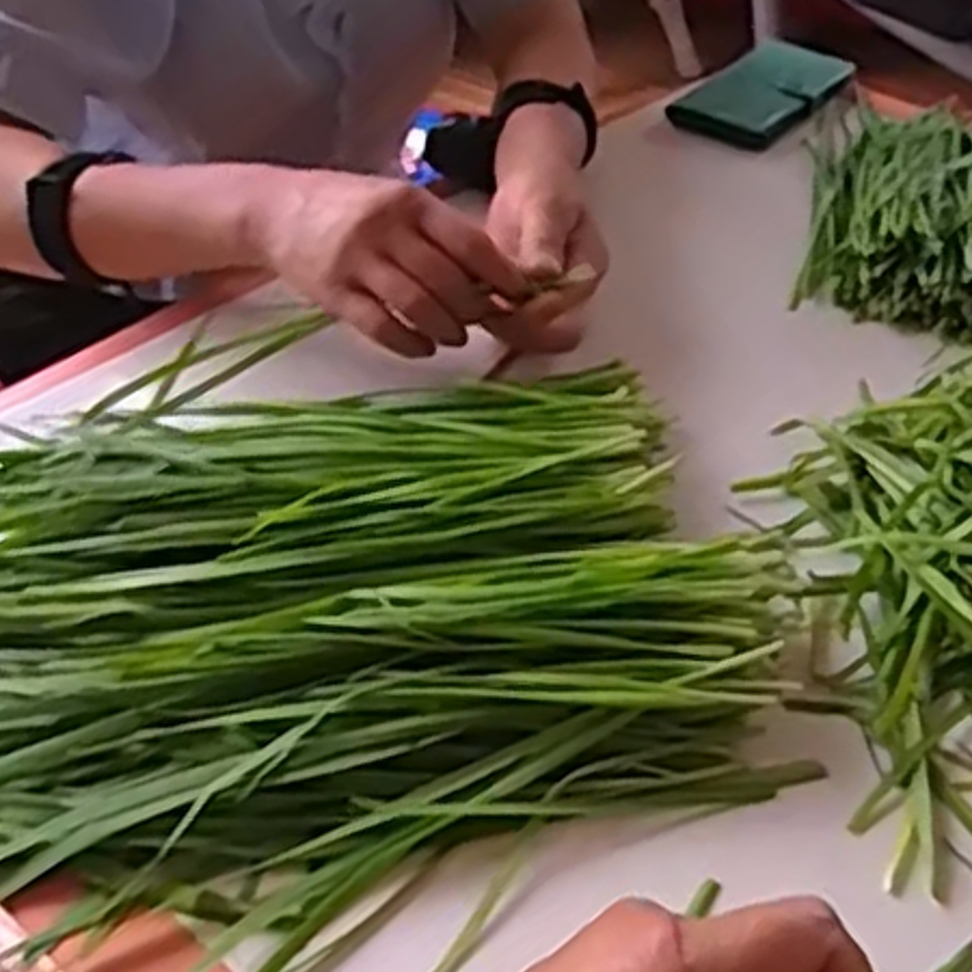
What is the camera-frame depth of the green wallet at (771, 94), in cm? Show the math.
Edges: (665, 114), (854, 67)
Physical span parallel to the image plane ≈ 14.2 cm
Apparent span = √((854 - 665)² + (114 - 67)²) = 195 px
Focal length ≈ 1300 px
Distance = focal length × physical span / apparent span = 1300 × 14.2 / 195 = 94.7 cm
